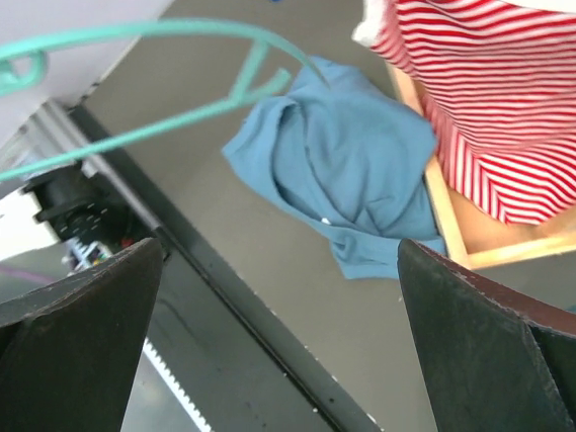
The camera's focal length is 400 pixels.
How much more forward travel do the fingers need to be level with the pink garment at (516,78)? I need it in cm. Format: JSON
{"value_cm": 17.1}
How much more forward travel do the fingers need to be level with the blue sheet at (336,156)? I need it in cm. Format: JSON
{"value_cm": 27.8}
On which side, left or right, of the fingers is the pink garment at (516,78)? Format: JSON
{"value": "right"}
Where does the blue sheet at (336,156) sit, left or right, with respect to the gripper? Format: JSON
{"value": "right"}
